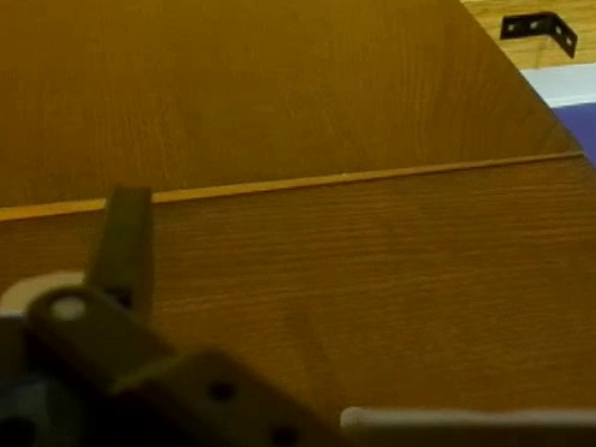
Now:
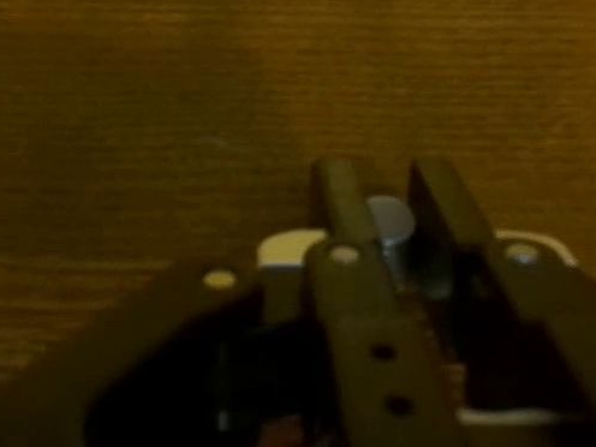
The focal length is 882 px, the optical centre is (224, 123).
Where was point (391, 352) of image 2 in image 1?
on the gripper
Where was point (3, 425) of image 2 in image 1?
on the gripper
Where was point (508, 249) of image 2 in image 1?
on the gripper
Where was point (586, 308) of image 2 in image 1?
on the gripper
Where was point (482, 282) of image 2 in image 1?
on the gripper
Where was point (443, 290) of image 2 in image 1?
on the gripper
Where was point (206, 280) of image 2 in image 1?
on the gripper
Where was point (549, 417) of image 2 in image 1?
on the gripper
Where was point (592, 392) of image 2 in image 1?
on the gripper
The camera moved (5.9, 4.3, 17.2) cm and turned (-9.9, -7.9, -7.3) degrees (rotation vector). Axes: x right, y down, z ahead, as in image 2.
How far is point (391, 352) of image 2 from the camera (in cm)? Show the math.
Match in image 1: it moves with the camera, so can't triangulate
Estimated depth ≈ 9.8 cm
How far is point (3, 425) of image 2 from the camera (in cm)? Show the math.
Match in image 1: it moves with the camera, so can't triangulate
Estimated depth ≈ 9.3 cm
